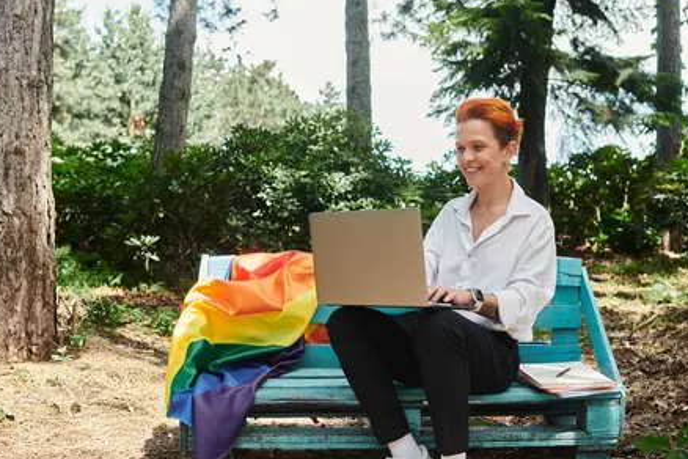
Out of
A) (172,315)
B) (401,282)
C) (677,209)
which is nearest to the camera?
(401,282)

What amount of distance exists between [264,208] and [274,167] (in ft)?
1.52

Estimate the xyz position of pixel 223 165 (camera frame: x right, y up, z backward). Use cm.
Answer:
(-127, 67, -918)

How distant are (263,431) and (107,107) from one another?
31312 millimetres

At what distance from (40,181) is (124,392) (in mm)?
1317

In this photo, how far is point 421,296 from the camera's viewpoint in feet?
9.51

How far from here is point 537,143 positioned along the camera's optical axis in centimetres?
1011

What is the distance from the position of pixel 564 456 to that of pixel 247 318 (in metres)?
1.43

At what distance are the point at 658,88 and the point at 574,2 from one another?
4.95ft

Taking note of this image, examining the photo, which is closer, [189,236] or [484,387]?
[484,387]

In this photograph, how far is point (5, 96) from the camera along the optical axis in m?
4.94

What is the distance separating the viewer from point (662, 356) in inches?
222

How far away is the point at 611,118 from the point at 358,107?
11.5 ft

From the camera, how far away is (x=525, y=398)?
3.19 meters

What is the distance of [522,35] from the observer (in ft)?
30.9

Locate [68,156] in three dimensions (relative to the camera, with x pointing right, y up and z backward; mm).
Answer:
(-3483, 923, -10959)

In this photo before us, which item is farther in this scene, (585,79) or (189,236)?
(585,79)

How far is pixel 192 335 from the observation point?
11.5 ft

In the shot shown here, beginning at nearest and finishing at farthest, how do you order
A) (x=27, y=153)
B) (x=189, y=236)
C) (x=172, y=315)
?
(x=27, y=153), (x=172, y=315), (x=189, y=236)

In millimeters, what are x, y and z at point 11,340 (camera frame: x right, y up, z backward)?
(-1883, -627, -4886)

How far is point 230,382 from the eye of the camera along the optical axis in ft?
10.8

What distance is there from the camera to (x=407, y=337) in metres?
3.25

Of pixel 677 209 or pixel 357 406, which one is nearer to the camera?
pixel 357 406
